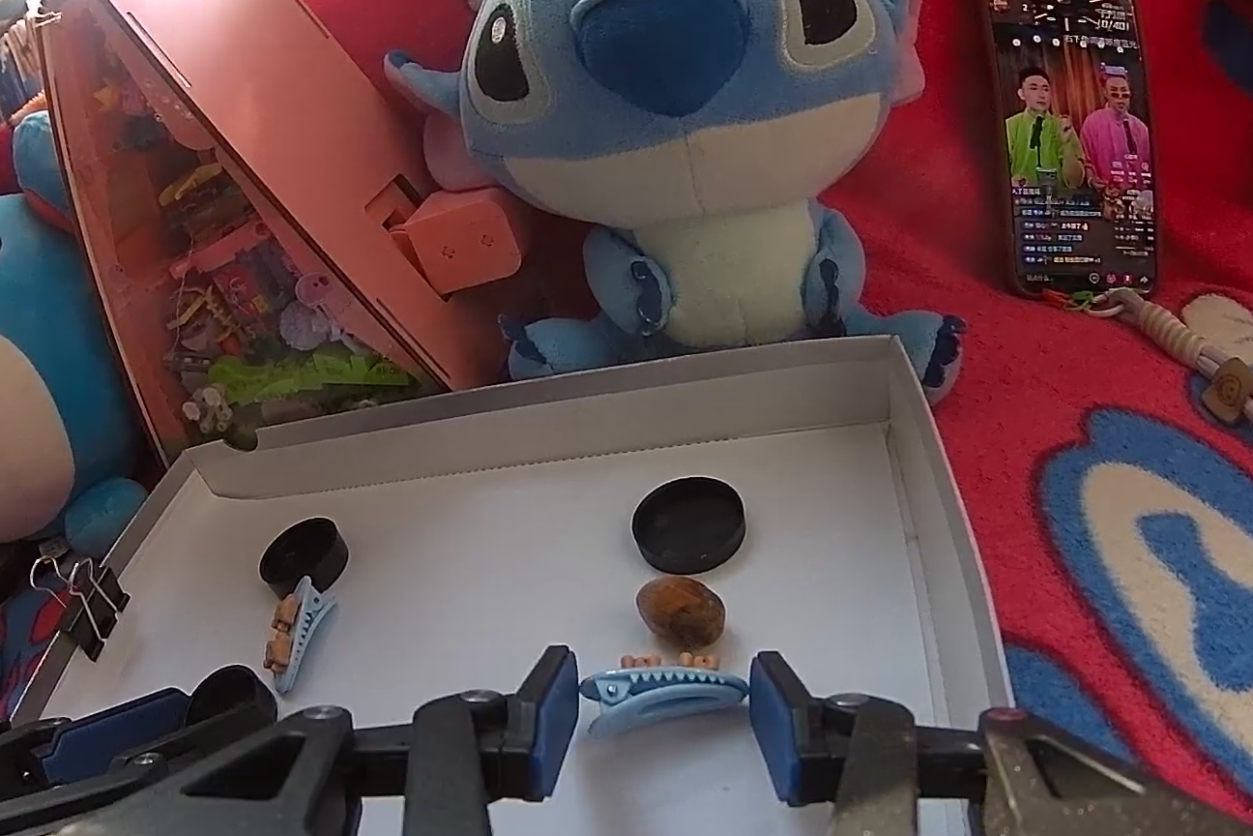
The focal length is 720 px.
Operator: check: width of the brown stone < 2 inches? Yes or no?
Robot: yes
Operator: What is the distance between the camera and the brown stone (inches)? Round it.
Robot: The distance between the lens and the brown stone is 7 inches.
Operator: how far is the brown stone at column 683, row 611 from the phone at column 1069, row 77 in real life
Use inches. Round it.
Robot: As the crow flies, the phone at column 1069, row 77 to the brown stone at column 683, row 611 is 11 inches.
